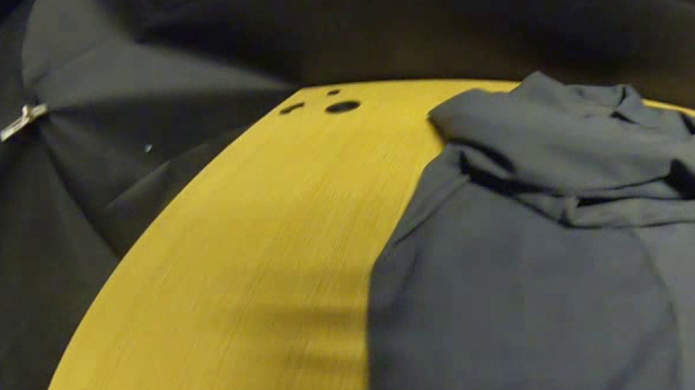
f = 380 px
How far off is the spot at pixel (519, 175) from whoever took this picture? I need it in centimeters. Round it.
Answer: 27 cm.
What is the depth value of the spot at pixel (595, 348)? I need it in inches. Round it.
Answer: 6 in.
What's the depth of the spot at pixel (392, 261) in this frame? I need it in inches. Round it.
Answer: 10 in.
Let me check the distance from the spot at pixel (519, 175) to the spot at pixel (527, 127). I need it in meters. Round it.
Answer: 0.07 m.
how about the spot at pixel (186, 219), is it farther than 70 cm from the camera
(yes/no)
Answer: No.
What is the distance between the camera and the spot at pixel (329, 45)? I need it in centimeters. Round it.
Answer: 61 cm.
